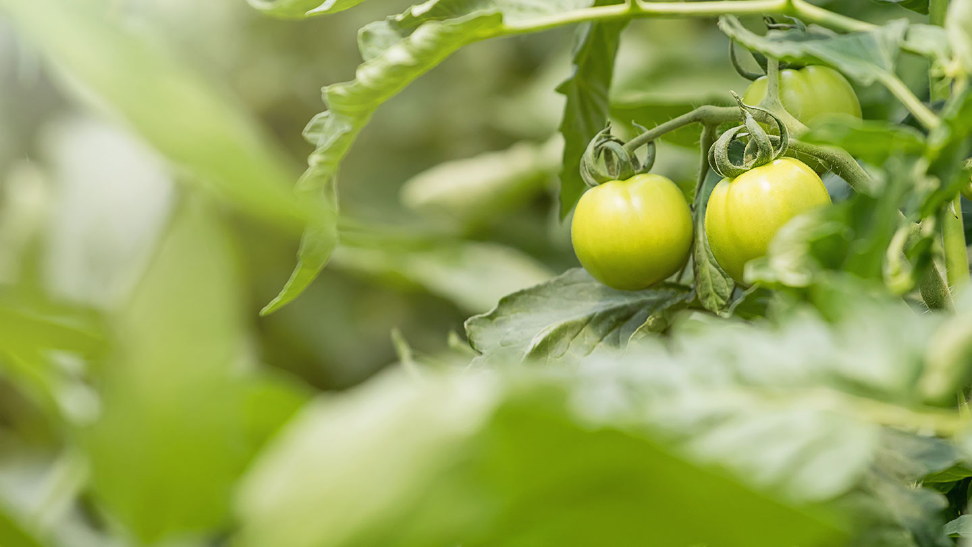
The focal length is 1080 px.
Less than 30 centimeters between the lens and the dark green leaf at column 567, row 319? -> no
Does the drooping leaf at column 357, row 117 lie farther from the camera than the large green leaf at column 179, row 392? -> yes
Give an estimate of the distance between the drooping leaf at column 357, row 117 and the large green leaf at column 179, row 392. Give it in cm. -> 18.2 centimeters or so.
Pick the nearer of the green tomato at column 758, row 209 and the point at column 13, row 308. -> The point at column 13, row 308 is closest.
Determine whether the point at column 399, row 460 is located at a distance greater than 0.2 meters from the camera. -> yes
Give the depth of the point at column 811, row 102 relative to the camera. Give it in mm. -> About 518 millimeters.
